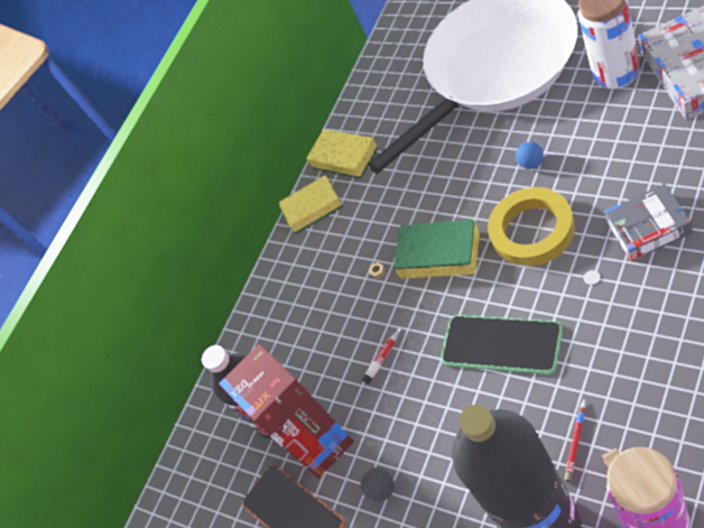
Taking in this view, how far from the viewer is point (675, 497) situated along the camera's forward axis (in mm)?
958

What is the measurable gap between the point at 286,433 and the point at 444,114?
569mm

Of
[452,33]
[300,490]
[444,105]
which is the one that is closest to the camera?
[300,490]

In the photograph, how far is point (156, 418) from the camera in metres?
1.53

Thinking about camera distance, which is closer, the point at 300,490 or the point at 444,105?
the point at 300,490

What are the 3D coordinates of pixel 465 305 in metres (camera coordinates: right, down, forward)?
(0.155, 0.057, 1.310)

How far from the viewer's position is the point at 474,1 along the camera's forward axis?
5.110 feet

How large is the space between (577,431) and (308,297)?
0.45 m

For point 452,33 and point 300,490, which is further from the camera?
point 452,33

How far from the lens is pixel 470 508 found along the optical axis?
115.7 cm

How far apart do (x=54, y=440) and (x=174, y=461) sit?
0.17 meters

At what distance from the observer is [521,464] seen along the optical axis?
902 millimetres

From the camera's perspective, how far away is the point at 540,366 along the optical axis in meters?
1.21

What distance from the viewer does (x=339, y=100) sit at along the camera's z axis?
63.43 inches

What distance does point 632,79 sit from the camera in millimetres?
1400

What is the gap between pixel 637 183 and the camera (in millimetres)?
1315

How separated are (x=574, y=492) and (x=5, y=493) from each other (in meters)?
0.75

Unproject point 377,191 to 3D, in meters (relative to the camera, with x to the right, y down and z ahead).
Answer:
(0.039, -0.112, 1.475)

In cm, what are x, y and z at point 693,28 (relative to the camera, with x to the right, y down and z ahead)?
(48.5, -33.4, 137.2)

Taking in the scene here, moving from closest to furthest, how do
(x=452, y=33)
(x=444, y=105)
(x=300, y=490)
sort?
1. (x=300, y=490)
2. (x=444, y=105)
3. (x=452, y=33)

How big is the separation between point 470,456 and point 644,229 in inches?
19.15

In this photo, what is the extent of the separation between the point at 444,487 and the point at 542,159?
48.8 cm
